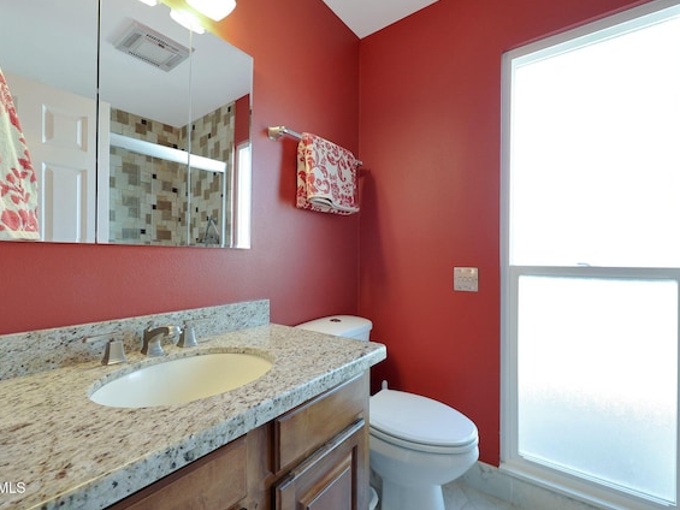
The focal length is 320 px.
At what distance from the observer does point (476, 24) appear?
61.1 inches

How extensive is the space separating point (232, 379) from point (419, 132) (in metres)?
1.48

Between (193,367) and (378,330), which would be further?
(378,330)

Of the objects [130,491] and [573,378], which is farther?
[573,378]

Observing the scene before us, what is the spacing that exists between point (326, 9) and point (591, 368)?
6.90ft

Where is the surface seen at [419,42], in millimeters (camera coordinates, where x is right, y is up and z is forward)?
(418, 1134, 1711)

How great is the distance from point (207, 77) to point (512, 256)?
1.48 metres

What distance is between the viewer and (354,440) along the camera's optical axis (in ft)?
2.78

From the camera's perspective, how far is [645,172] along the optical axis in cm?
129

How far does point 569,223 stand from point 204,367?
155cm

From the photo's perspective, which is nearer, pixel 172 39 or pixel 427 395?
pixel 172 39

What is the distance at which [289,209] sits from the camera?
1.45m

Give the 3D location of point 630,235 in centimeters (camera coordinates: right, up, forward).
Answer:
(113, 8, 130)

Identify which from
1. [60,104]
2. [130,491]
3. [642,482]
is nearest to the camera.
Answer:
[130,491]

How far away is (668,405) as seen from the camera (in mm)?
1237

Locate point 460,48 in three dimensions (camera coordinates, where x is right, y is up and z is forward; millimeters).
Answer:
(589, 1021, 1597)

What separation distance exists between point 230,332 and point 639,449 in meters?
1.62

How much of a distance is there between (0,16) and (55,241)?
0.53m

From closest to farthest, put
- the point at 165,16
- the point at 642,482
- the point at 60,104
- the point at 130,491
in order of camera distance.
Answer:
the point at 130,491 < the point at 60,104 < the point at 165,16 < the point at 642,482

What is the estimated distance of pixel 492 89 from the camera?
151 cm

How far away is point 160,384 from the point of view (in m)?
0.80

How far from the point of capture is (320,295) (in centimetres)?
162

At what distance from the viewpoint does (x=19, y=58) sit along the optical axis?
0.71m
